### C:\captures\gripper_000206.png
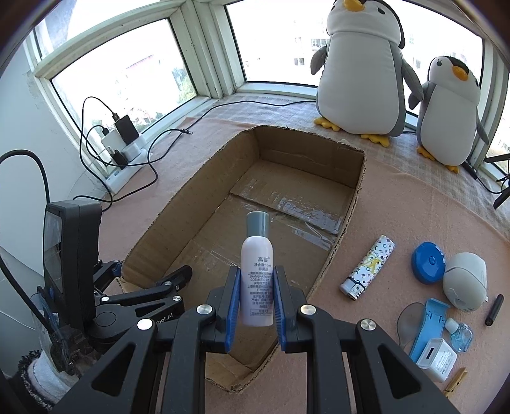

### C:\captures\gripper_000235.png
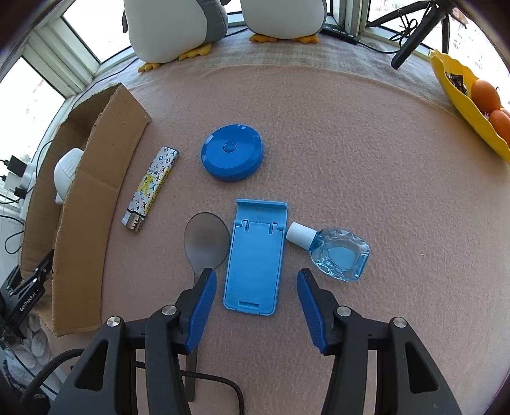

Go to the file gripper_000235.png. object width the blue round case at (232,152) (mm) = 48
